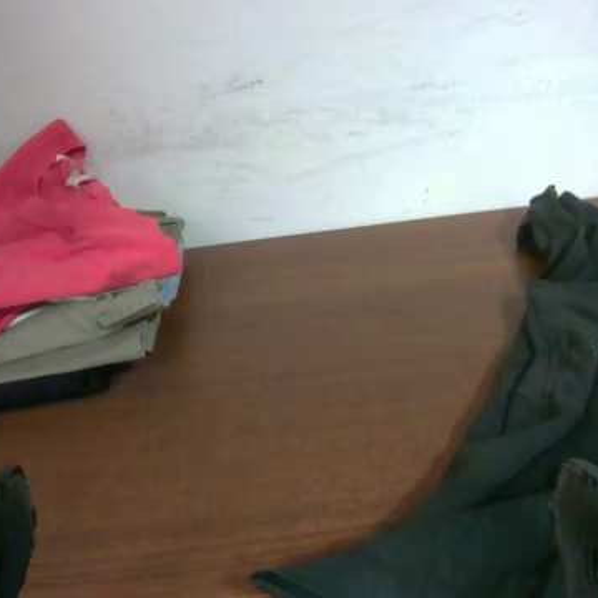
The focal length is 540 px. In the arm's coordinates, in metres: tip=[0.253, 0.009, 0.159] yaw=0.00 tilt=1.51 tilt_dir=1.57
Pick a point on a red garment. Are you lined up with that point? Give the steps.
Red garment: pixel (42, 241)
Spot straight below the gripper: below the image
Error right in the image: about -0.220 m
Error up in the image: about 0.342 m
Image right, in the arm's axes = (cos(yaw), sin(yaw)) = (cos(0.00), sin(0.00)) = (1.000, 0.000)
Image up, in the arm's axes = (-sin(yaw), cos(yaw)) = (0.000, 1.000)
Move = error right * image right + error up * image up = -0.220 * (1.000, 0.000) + 0.342 * (0.000, 1.000) = (-0.220, 0.342) m
New position = tip + move = (0.253, 0.009) + (-0.220, 0.342) = (0.033, 0.351) m
Length of the move = sqrt((-0.220)^2 + 0.342^2) = 0.407 m
Lined up (within 0.02 m)? 0.407 >= 0.02, so no
